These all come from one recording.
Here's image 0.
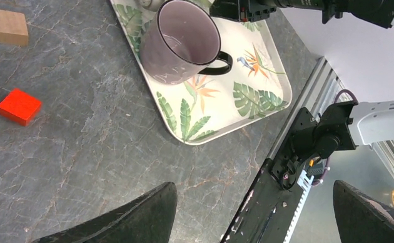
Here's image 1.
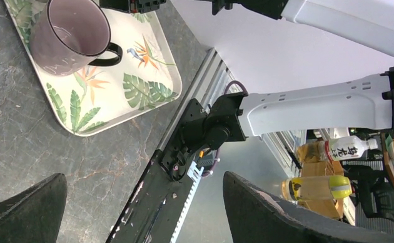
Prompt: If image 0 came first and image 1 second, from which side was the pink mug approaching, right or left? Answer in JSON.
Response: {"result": "right"}

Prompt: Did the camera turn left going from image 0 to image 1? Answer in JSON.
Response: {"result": "no"}

